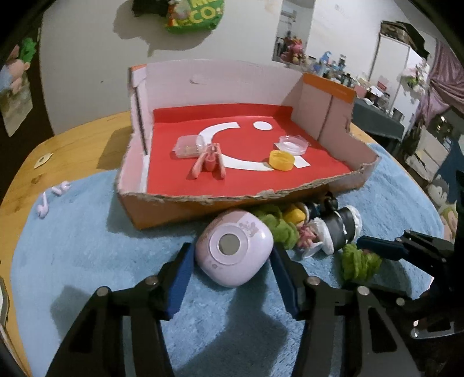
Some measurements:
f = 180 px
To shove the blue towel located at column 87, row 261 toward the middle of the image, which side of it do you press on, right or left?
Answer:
Left.
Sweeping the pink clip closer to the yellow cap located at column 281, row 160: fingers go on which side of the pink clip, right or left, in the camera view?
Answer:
Left.
